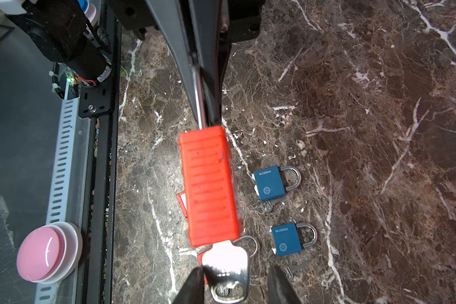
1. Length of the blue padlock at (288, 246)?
My estimate is 2.5 in.
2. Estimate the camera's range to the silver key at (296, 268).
It's about 10.6 in away.
